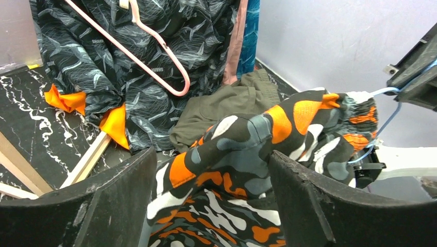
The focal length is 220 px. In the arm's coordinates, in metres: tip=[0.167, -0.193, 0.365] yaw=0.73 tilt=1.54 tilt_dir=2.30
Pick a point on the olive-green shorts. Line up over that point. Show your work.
Olive-green shorts: pixel (226, 103)
Going straight down, the gripper lands at: (211, 152)
Error right in the picture ≈ 0.098 m
Error up in the picture ≈ 0.311 m
Picture right, in the arm's axes = (cos(yaw), sin(yaw)) = (cos(0.73), sin(0.73)) = (0.745, 0.667)
Picture up, in the arm's axes = (-sin(yaw), cos(yaw)) = (-0.667, 0.745)
Move = error right × picture right + error up × picture up = 0.098 × (0.745, 0.667) + 0.311 × (-0.667, 0.745) = (-0.134, 0.297) m
New position = tip + move = (0.167, -0.193) + (-0.134, 0.297) = (0.033, 0.104) m
Length of the move = √((-0.134)² + 0.297²) = 0.326 m
Lined up before the move (within 0.02 m)? 0.326 ≥ 0.02, so no
